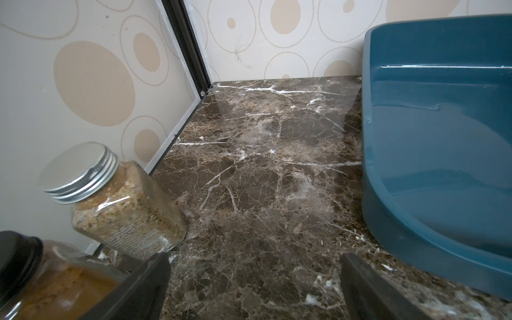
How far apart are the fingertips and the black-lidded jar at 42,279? 0.124 metres
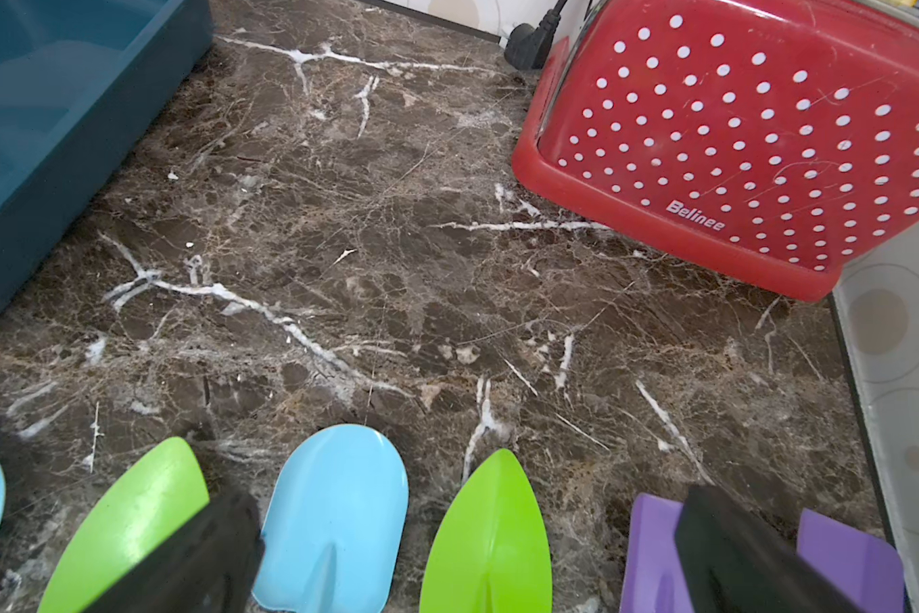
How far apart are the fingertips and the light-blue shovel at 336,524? 0.186 metres
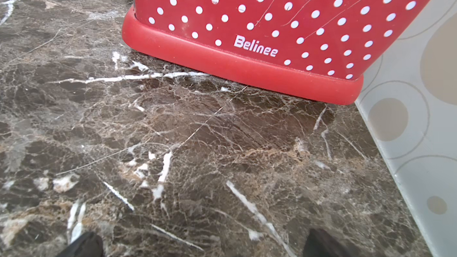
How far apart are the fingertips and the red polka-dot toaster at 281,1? 0.175 metres
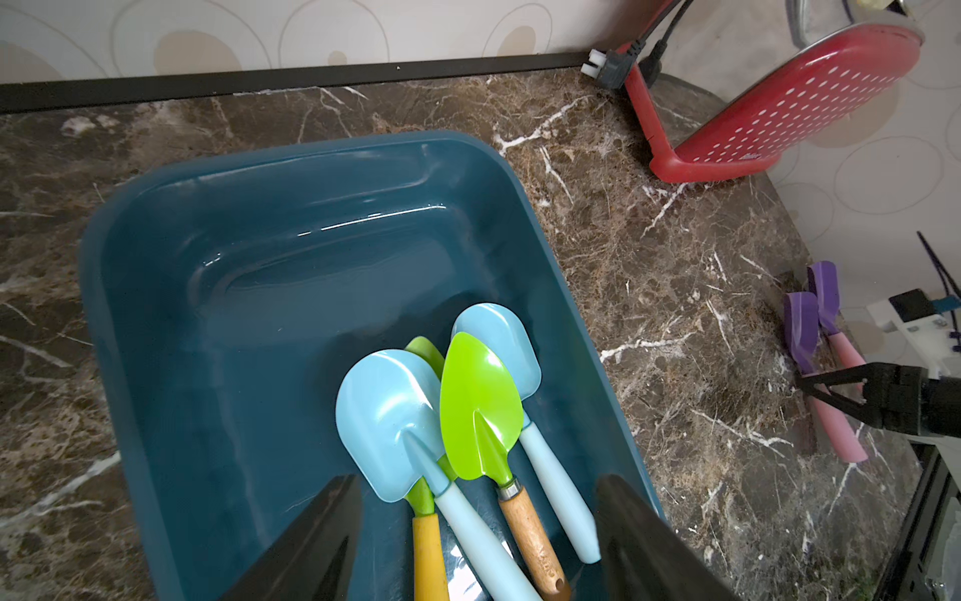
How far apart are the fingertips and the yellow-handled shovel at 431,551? 0.160 metres
